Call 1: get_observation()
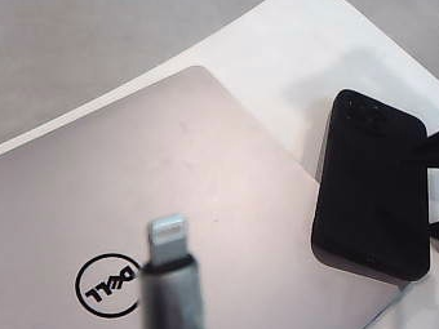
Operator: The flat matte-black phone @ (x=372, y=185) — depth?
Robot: Approximately 42.0 centimetres.
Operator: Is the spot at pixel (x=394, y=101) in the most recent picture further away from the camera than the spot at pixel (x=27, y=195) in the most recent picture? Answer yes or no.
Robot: yes
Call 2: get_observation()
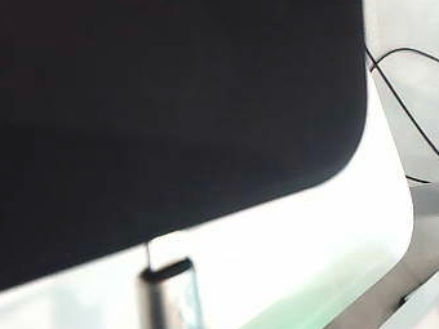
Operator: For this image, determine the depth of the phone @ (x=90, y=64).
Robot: 7.5 centimetres or so.
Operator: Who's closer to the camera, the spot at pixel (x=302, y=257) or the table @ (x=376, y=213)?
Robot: The nearer one is the spot at pixel (x=302, y=257).
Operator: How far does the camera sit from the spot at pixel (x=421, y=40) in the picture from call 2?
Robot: Depth: 181.7 centimetres.
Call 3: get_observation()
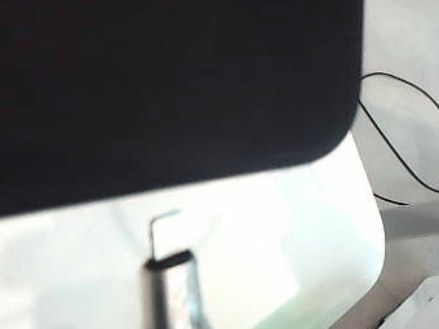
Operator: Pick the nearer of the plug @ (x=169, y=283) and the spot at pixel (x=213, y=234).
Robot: The plug @ (x=169, y=283), by the look of it.
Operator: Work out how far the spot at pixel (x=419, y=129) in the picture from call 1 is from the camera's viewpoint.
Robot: I'd estimate 48.0 centimetres.
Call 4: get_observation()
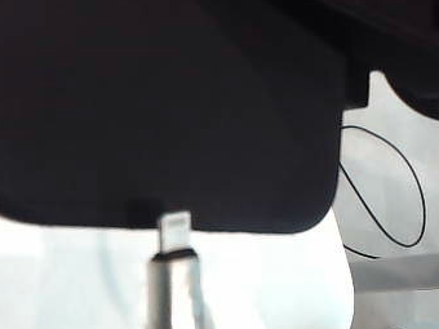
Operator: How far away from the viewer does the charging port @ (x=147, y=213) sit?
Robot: Roughly 10.5 centimetres.
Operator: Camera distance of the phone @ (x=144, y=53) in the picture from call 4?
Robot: 10.5 centimetres from the camera.
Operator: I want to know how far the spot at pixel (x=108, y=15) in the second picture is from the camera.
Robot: Roughly 7.6 centimetres.
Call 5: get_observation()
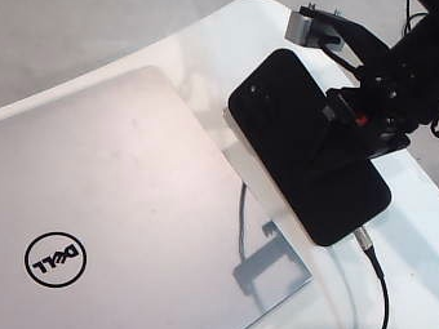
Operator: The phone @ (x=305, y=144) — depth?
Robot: Approximately 49.5 centimetres.
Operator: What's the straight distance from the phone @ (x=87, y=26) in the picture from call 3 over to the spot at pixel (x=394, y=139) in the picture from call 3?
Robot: Best guess: 176.3 centimetres.
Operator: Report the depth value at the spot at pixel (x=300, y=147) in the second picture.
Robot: That's 9.4 centimetres.
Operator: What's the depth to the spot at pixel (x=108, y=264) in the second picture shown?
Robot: Maybe 28.5 centimetres.
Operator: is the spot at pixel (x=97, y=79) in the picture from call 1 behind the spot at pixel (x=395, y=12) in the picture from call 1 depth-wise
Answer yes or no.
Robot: no
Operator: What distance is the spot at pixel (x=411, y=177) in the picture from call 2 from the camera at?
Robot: I'd say 164.3 centimetres.
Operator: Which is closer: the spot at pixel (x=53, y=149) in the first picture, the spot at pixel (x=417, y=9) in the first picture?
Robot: It looks like the spot at pixel (x=53, y=149) in the first picture is nearer.
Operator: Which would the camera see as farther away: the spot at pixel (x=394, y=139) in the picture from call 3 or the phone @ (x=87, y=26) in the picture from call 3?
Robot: I'd go with the spot at pixel (x=394, y=139) in the picture from call 3.
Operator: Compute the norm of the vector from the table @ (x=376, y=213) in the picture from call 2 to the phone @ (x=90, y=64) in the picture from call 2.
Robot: The distance is about 38.8 centimetres.
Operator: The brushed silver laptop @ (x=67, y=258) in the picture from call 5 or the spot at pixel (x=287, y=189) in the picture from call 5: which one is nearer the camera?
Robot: It looks like the brushed silver laptop @ (x=67, y=258) in the picture from call 5 is nearer.
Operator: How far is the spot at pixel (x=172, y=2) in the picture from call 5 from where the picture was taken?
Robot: The depth is 155.1 centimetres.
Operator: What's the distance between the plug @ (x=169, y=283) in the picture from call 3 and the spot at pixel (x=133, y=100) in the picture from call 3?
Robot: Looks like 3.2 centimetres.
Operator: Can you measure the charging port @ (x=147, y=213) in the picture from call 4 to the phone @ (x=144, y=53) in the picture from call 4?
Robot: Roughly 2.8 centimetres in a straight line.
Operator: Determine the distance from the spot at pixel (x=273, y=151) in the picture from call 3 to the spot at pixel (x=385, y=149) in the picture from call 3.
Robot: Around 168.6 centimetres.
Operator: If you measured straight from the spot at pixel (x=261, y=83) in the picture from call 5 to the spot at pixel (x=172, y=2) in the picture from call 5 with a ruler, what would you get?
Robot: Somewhere around 110.4 centimetres.
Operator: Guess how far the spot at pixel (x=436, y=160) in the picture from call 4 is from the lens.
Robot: Roughly 219.6 centimetres from the viewpoint.
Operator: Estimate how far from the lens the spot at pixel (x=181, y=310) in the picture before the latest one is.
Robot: Estimated at 9.7 centimetres.
